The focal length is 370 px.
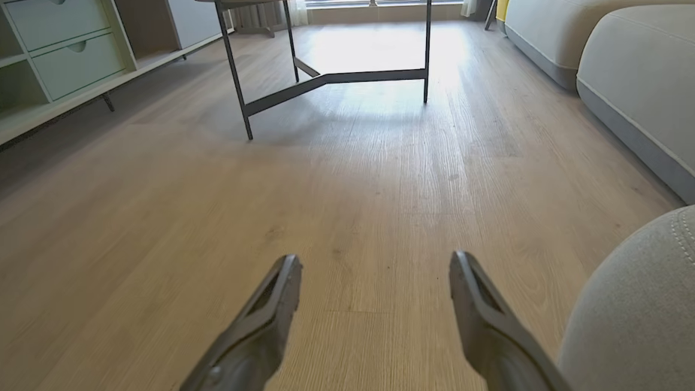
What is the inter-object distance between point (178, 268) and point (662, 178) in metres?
1.102

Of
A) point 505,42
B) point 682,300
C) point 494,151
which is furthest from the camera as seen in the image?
point 505,42

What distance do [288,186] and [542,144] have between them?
750 mm

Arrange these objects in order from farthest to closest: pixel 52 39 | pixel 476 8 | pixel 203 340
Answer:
pixel 476 8 → pixel 52 39 → pixel 203 340

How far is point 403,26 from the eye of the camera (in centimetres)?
272.6

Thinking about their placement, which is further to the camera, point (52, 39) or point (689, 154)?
point (52, 39)

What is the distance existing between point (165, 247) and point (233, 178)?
298 mm

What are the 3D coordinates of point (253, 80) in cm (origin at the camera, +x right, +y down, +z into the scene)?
(-46.6, -57.9, 190.4)

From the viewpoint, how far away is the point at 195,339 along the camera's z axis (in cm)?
63.2

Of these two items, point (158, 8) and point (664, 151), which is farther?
point (158, 8)

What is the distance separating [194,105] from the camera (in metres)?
1.658

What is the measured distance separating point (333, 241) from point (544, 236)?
0.444 metres

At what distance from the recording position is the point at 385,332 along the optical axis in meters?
0.598

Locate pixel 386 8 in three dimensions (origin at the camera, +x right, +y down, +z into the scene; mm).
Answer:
(322, -1510, 2999)

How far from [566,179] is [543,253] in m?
0.307

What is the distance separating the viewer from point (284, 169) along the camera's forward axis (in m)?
1.098

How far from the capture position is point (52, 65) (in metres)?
1.229

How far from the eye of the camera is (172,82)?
6.567ft

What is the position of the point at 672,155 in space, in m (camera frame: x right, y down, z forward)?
(0.707, -0.088, 0.751)

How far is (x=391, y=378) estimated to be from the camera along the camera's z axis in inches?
20.92

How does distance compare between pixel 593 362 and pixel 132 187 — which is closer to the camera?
pixel 593 362

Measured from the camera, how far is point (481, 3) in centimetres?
279.4

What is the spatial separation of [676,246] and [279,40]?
9.061 ft
